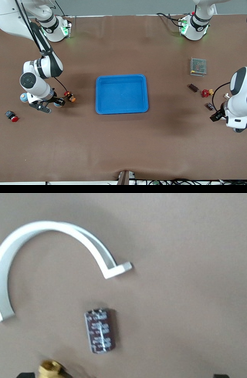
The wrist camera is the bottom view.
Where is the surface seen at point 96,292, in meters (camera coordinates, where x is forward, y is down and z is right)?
(0.363, 0.009, -0.032)

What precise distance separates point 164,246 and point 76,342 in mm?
164

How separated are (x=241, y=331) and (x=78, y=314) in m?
0.19

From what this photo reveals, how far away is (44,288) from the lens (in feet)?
1.26

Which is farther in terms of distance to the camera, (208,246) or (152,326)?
(152,326)

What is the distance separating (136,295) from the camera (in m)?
0.35

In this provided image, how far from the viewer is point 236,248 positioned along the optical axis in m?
0.31

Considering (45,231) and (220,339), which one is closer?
(220,339)

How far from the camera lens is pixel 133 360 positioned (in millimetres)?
363

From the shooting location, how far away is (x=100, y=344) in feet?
1.12

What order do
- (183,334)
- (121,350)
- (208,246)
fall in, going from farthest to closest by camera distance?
(121,350) → (183,334) → (208,246)

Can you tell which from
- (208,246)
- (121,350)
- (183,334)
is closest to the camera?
(208,246)

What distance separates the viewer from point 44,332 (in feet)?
1.29

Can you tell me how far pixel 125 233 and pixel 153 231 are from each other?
0.106 feet

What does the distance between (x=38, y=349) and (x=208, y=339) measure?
8.59 inches

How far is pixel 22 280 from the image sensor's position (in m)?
0.39

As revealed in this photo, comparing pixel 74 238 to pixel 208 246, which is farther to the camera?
pixel 74 238

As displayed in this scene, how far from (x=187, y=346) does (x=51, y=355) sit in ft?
0.58

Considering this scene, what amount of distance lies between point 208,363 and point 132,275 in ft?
0.44

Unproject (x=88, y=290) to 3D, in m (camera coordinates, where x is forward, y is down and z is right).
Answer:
(0.365, 0.006, -0.042)

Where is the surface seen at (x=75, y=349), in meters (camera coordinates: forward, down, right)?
(0.384, 0.081, -0.060)

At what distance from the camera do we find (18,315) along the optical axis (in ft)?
1.32

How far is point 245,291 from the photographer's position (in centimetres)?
31.1
